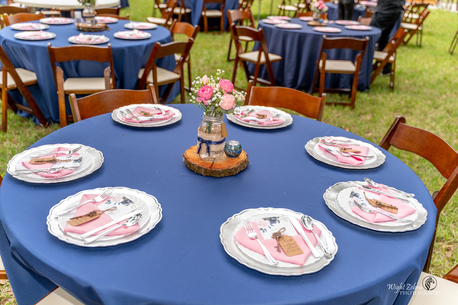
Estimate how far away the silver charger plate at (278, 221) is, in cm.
90.8
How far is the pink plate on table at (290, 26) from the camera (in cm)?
459.8
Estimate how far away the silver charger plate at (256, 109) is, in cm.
179.5
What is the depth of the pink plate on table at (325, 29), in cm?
454.3
